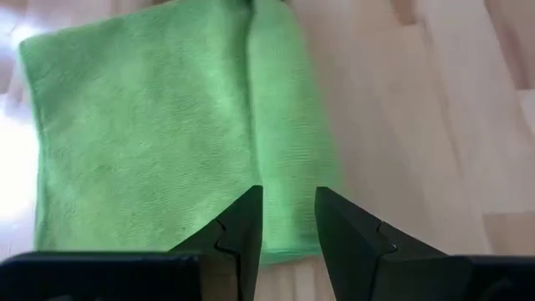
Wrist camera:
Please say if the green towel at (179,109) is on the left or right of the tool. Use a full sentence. To grasp the green towel at (179,109), the jaws have to slide left.
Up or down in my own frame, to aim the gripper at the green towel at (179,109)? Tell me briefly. You'd move up.
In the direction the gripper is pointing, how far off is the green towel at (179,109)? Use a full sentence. The remaining forward travel before the fingers are even with the green towel at (179,109) is 2.4 in.
